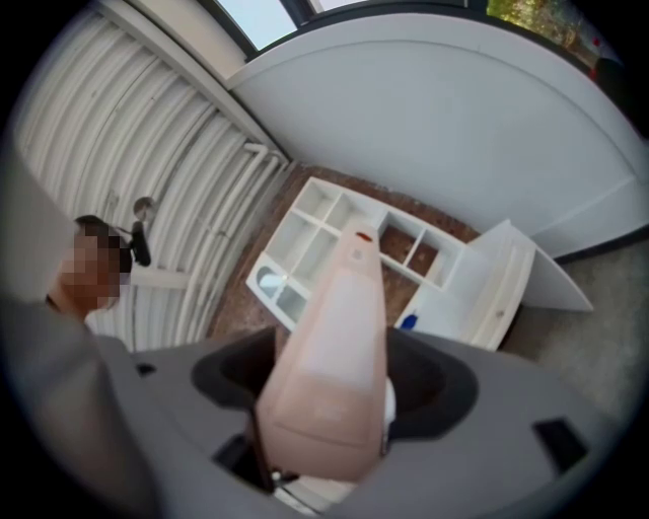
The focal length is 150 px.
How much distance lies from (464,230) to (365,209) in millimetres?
772

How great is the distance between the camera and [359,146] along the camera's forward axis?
89.7 cm

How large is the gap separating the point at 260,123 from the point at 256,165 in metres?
0.479

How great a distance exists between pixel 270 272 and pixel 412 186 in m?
1.201

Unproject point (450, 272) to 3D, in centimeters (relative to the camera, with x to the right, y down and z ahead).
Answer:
(63.2, 7.6, 65.9)

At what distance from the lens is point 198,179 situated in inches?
47.12

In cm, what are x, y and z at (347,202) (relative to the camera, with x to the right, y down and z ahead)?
(14.5, -40.4, 107.4)

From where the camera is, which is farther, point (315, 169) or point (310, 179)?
point (315, 169)

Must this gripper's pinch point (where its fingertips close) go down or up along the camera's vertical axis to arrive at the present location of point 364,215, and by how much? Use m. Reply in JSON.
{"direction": "up", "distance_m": 0.374}

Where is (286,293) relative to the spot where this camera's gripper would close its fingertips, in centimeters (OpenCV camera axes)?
(-26.5, 18.7, 87.4)

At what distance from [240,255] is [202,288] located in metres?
0.587

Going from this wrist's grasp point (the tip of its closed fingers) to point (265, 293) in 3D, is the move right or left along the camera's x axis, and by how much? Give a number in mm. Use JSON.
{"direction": "left", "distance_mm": 443}

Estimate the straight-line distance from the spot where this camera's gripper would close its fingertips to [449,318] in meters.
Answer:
0.850

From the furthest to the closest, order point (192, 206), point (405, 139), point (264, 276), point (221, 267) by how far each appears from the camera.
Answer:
point (221, 267)
point (192, 206)
point (264, 276)
point (405, 139)

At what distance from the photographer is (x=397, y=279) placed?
1028 millimetres

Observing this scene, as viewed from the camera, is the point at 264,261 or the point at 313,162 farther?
the point at 313,162

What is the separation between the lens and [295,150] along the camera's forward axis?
1.414m

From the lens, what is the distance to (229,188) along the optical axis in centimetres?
144.2

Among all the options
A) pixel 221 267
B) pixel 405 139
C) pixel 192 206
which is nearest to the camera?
pixel 405 139

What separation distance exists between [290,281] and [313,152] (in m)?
1.193

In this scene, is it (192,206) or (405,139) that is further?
(192,206)

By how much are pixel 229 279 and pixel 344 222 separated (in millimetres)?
1510

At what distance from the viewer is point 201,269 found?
1.315 m

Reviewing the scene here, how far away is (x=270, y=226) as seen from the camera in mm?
1567

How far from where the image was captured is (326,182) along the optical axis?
103.9 cm

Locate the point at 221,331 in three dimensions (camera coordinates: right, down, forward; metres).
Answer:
(-1.333, 0.941, 1.590)

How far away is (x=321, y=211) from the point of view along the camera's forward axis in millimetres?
1274
